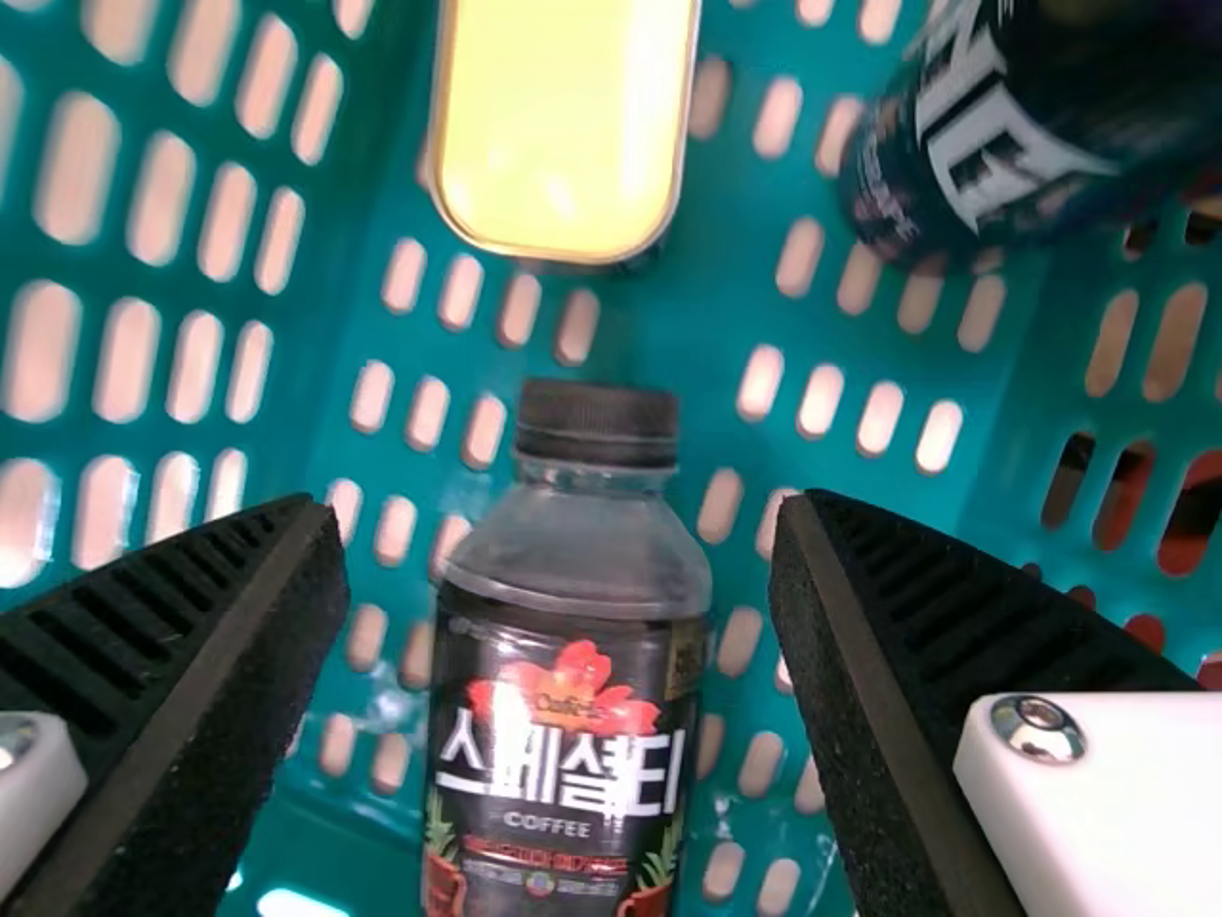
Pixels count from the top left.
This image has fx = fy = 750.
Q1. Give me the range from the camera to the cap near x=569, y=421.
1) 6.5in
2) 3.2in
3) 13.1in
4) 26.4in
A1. 1) 6.5in

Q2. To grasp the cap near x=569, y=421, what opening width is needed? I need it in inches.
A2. 0.7in.

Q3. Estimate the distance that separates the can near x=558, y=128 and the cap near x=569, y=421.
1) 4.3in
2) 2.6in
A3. 2) 2.6in

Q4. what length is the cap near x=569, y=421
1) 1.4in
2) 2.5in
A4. 1) 1.4in

